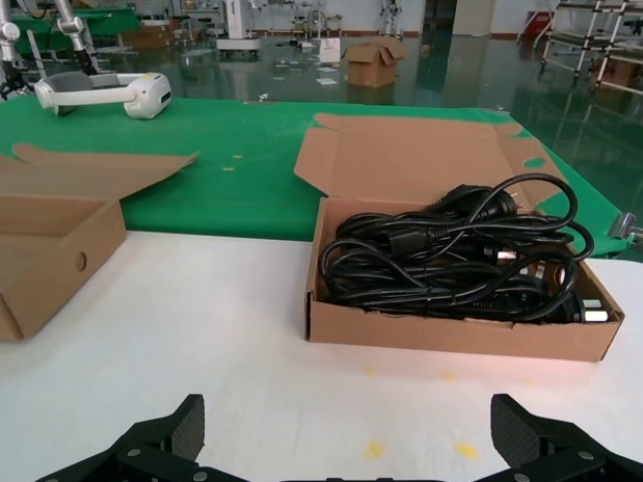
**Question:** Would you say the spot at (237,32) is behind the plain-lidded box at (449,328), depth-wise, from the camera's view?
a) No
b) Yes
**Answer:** b

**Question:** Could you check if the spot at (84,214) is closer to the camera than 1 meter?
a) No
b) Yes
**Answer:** b

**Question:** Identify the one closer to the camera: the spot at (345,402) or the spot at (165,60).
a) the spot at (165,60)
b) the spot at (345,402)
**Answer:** b

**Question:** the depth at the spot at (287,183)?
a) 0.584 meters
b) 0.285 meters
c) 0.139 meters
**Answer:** a

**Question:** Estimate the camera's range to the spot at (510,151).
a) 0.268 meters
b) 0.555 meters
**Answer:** b

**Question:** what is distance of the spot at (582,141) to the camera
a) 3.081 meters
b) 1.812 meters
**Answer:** a

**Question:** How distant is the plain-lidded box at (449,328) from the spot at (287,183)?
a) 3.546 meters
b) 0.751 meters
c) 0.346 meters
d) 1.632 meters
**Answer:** c

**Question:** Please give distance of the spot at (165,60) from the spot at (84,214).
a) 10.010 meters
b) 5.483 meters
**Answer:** b

